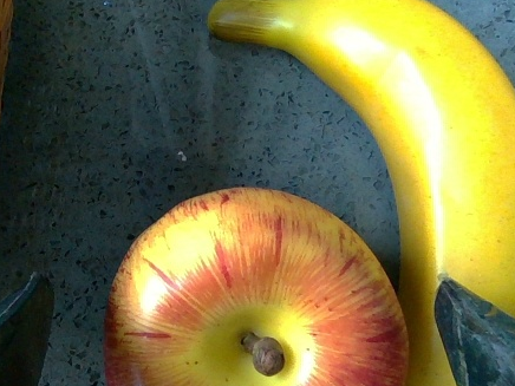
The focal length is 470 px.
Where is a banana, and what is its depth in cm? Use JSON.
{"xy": [442, 110], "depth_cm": 12.7}
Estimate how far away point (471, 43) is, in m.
0.132
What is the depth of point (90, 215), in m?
0.164
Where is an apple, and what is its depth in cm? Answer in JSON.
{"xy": [256, 333], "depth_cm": 9.9}
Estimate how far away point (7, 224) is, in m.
0.165
